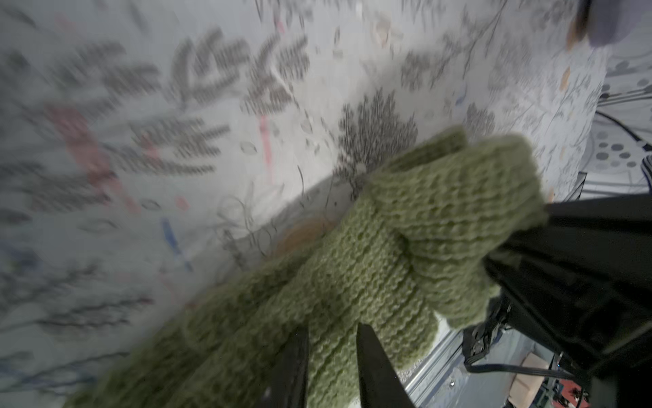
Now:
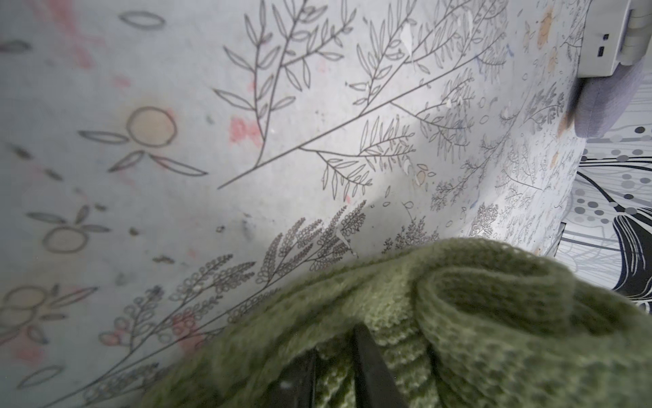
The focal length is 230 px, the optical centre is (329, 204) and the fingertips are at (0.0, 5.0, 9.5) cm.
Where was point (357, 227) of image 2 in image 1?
[299, 72]
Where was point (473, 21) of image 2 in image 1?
out of view
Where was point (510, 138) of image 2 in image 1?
[502, 24]
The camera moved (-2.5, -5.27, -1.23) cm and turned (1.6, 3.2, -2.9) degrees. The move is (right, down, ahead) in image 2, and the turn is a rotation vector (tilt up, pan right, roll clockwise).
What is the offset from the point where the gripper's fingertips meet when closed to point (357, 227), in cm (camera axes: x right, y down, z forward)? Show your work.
Same point in image 1: (299, 72)
Lens distortion: small
With the camera's turn undone = (299, 72) rotated by (-1.6, -3.2, 2.9) degrees = (293, 78)
Disparity in y = 78 - 227 = -149 px
Pixels from centre = 78 - 204 = -126 px
Depth = (focal length × move down - pixels from centre × move ahead) / disparity = (230 × (-5.27) - (-126) × (-1.23)) / (-149) = (-1212.1 - 154.98) / (-149) = -1367.08 / (-149) = 9.2 cm
Right of the camera = (x - centre x) × depth / focal length = (357 - 329) × 9.2 / 230 = 1.1 cm
Down from the camera = (y - centre y) × depth / focal length = (227 - 204) × 9.2 / 230 = 0.9 cm
Offset = (right, down, depth) - fingertips = (1.1, 0.9, 9.2) - (0.0, 5.0, 9.5) = (1.1, -4.1, -0.3) cm
Would closing now pinch that exact spot? no
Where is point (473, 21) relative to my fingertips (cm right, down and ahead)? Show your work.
Same point in image 1: out of view, so can't triangulate
Depth ≈ 10.7 cm
Right of the camera ≈ 6.7 cm
Down from the camera ≈ -8.0 cm
Offset = (right, down, depth) - fingertips = (6.7, -8.0, 10.7) - (0.0, 5.0, 9.5) = (6.7, -13.0, 1.2) cm
Would closing now pinch that exact spot? no
